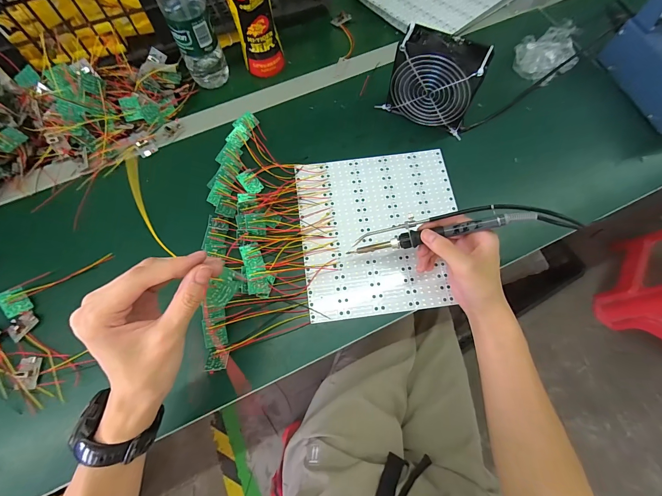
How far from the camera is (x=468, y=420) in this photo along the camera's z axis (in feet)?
1.622

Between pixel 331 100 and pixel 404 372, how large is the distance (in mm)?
484

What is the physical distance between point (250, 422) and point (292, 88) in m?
1.001

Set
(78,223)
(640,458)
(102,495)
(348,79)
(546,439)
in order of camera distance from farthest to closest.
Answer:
1. (640,458)
2. (348,79)
3. (78,223)
4. (546,439)
5. (102,495)

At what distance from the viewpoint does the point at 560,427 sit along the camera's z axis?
0.318 meters

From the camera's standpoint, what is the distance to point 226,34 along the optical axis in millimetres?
558

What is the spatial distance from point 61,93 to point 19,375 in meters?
0.385

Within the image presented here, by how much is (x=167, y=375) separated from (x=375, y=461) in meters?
0.320

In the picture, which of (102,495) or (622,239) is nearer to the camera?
(102,495)

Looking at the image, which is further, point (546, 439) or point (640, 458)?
point (640, 458)

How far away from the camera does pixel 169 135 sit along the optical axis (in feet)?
1.600

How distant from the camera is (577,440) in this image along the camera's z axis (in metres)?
1.003

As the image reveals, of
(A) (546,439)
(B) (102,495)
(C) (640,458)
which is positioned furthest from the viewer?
(C) (640,458)

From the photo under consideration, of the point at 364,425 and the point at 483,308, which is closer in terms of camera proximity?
the point at 483,308

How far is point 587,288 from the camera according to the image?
1.101 m

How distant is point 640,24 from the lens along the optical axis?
0.468 metres

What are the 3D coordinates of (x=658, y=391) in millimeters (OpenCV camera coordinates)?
(1105, 484, 1025)

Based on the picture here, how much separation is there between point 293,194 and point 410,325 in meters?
0.331

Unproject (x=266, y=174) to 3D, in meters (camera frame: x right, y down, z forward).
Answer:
(-0.097, -0.110, 0.457)

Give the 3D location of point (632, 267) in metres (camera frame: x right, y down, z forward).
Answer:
(1.039, 0.069, 1.047)

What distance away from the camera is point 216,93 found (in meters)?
0.538

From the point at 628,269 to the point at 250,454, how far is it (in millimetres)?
1420

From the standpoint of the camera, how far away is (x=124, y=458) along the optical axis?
0.247 metres
